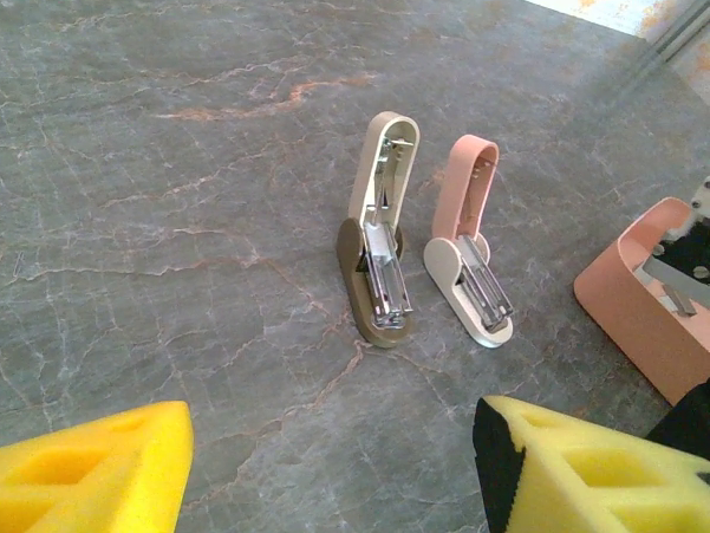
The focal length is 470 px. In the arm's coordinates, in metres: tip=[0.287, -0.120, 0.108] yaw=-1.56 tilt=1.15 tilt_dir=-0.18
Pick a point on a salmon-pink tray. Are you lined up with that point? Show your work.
Salmon-pink tray: pixel (645, 314)
Going straight down, the gripper lands at: (228, 503)
Offset right in the image ≈ 0.221 m
Offset up in the image ≈ 0.104 m
Image right, in the arm's axes = (cos(yaw), sin(yaw)) = (cos(-1.56), sin(-1.56)) = (0.011, -1.000)
Image up, in the arm's axes = (-sin(yaw), cos(yaw)) = (1.000, 0.011)
Move = offset right × image right + offset up × image up = 0.221 × (0.011, -1.000) + 0.104 × (1.000, 0.011) = (0.106, -0.220) m
Target = tip + move = (0.287, -0.120) + (0.106, -0.220) = (0.393, -0.340) m
Length of the move = √(0.106² + (-0.220)²) = 0.244 m
Lined up (within 0.02 m)? 0.244 ≥ 0.02, so no
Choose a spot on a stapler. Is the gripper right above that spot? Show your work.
Stapler: pixel (470, 266)
Going straight down, the gripper lands at: (228, 503)
Offset right in the image ≈ 0.113 m
Offset up in the image ≈ 0.119 m
Image right, in the arm's axes = (cos(yaw), sin(yaw)) = (cos(-1.56), sin(-1.56)) = (0.011, -1.000)
Image up, in the arm's axes = (-sin(yaw), cos(yaw)) = (1.000, 0.011)
Move = offset right × image right + offset up × image up = 0.113 × (0.011, -1.000) + 0.119 × (1.000, 0.011) = (0.120, -0.112) m
Target = tip + move = (0.287, -0.120) + (0.120, -0.112) = (0.407, -0.232) m
Length of the move = √(0.120² + (-0.112)²) = 0.164 m
Lined up (within 0.02 m)? 0.164 ≥ 0.02, so no
